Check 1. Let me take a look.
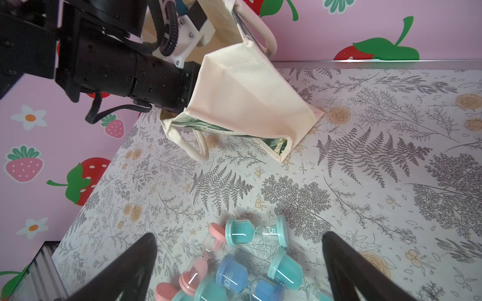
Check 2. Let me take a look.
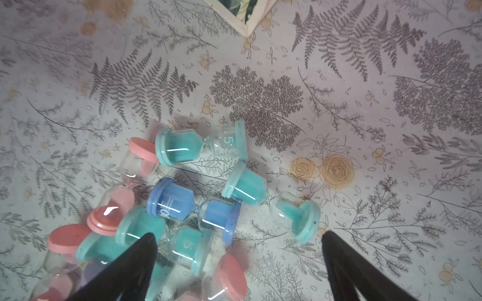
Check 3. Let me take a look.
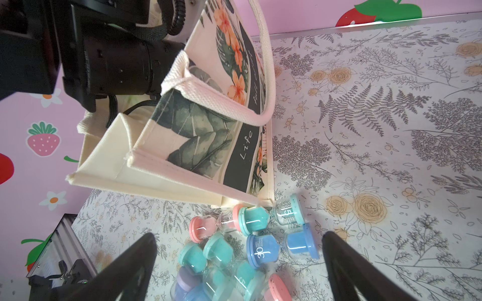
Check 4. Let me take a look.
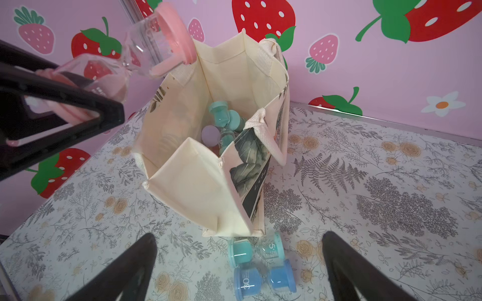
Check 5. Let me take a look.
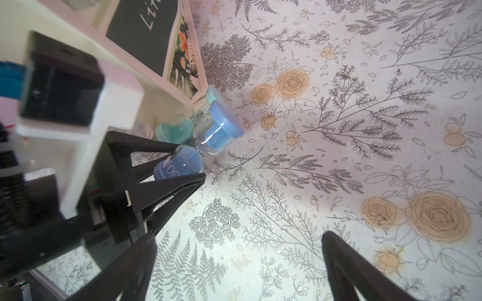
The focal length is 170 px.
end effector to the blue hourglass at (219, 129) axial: 11.9 centimeters
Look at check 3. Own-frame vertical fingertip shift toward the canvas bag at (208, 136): up
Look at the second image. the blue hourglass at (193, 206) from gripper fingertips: 11.8 centimeters
